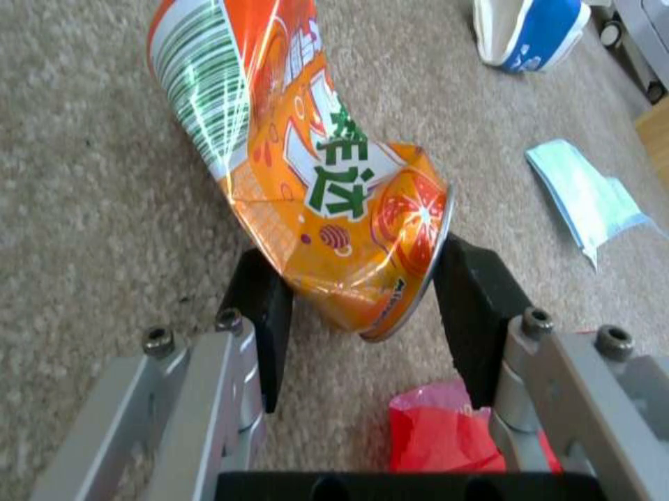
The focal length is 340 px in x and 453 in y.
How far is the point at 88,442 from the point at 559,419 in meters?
0.090

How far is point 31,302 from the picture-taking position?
0.287 ft

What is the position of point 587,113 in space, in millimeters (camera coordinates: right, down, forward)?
(402, -164, 533)

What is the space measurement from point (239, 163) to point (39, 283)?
0.058m

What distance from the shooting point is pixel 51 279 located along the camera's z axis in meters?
0.091

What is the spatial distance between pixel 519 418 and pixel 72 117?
148 millimetres

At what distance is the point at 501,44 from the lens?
1.046 feet

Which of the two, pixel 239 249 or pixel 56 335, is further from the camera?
pixel 239 249

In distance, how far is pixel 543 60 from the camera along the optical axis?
1.183ft

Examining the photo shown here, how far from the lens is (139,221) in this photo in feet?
0.357

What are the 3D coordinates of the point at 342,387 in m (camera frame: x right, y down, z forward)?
(0.003, 0.040, 0.132)

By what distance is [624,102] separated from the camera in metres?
0.795

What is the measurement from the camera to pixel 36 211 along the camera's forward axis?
0.094 m

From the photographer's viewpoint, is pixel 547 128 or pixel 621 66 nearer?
pixel 547 128

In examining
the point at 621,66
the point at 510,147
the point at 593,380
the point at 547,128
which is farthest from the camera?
the point at 621,66

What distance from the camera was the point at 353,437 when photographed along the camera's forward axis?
0.423 ft

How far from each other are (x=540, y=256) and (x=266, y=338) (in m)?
0.262

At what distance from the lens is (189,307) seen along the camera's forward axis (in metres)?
0.110

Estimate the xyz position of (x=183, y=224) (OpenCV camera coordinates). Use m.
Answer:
(-0.052, -0.007, 0.117)

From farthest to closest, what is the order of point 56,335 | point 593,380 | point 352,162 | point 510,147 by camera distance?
point 510,147
point 352,162
point 56,335
point 593,380

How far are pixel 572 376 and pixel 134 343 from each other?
4.33 inches

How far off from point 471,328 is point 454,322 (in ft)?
0.034

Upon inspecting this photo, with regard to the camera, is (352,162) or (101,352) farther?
(352,162)
